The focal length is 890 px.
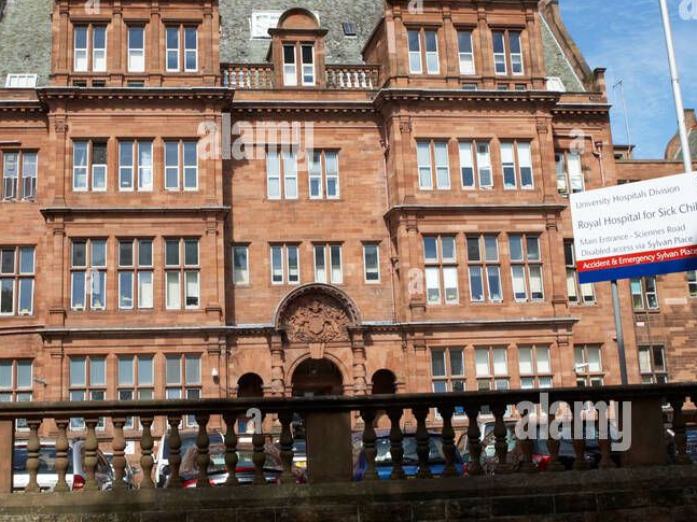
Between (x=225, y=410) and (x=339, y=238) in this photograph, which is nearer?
(x=225, y=410)

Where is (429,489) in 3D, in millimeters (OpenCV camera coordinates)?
(884, 2555, 10409)

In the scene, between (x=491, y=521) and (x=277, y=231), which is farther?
(x=277, y=231)

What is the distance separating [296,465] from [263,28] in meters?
23.4

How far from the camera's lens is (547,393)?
1091 cm

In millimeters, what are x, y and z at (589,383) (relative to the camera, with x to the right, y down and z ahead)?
(8775, 4445, 34305)

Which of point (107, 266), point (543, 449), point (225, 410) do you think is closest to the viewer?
point (225, 410)

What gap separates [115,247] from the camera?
29438 millimetres

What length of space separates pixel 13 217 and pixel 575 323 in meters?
20.5

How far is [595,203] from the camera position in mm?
17780

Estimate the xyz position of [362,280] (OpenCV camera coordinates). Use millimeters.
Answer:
(462, 672, 32502)

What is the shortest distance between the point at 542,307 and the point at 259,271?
398 inches

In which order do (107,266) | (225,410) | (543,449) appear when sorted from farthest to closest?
(107,266)
(543,449)
(225,410)

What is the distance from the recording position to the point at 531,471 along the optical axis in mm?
10917

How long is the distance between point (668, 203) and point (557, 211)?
16.5 meters

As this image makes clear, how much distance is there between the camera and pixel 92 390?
2871 centimetres

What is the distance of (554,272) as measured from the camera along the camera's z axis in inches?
1291

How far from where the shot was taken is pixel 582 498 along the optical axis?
1081 cm

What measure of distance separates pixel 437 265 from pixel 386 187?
3510 mm

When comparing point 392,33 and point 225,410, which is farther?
point 392,33

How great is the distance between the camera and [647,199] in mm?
17020

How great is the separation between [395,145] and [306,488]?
23.2m

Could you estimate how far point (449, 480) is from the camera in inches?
415
